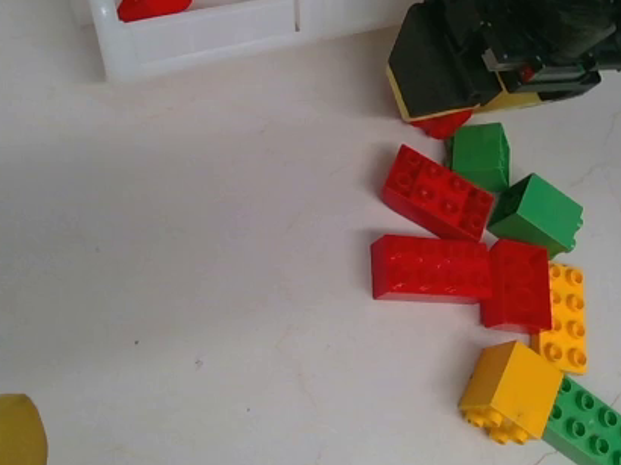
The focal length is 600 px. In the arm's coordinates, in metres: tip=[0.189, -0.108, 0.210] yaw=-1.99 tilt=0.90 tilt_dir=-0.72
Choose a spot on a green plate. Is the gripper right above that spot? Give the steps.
Green plate: pixel (589, 427)
Spot straight below the gripper: (189, 444)
Gap right in the picture ~ 0.206 m
Gap up in the picture ~ 0.006 m
Picture right, in the arm's axes = (cos(yaw), sin(yaw)) = (cos(-1.99), sin(-1.99)) = (-0.407, -0.913)
Picture up, in the arm's axes = (-sin(yaw), cos(yaw)) = (0.913, -0.407)
Move = gap right * picture right + gap up * picture up = 0.206 * (-0.407, -0.913) + 0.006 * (0.913, -0.407) = (-0.078, -0.191) m
Target = tip + move = (0.189, -0.108) + (-0.078, -0.191) = (0.111, -0.299) m
Distance to move = sqrt((-0.078)**2 + (-0.191)**2) = 0.206 m
Lined up (within 0.02 m)? 0.206 >= 0.02, so no
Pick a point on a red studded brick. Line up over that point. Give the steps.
Red studded brick: pixel (440, 193)
Spot straight below the gripper: (189, 444)
Gap right in the picture ~ 0.127 m
Gap up in the picture ~ 0.131 m
Picture right, in the arm's axes = (cos(yaw), sin(yaw)) = (cos(-1.99), sin(-1.99)) = (-0.407, -0.913)
Picture up, in the arm's axes = (-sin(yaw), cos(yaw)) = (0.913, -0.407)
Move = gap right * picture right + gap up * picture up = 0.127 * (-0.407, -0.913) + 0.131 * (0.913, -0.407) = (0.068, -0.169) m
Target = tip + move = (0.189, -0.108) + (0.068, -0.169) = (0.257, -0.277) m
Distance to move = sqrt(0.068**2 + (-0.169)**2) = 0.182 m
Lined up to begin with (within 0.02 m)? 0.182 >= 0.02, so no
